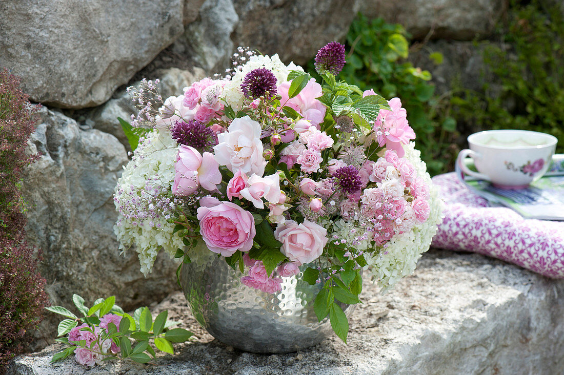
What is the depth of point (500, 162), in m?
1.643
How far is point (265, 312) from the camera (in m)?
1.330
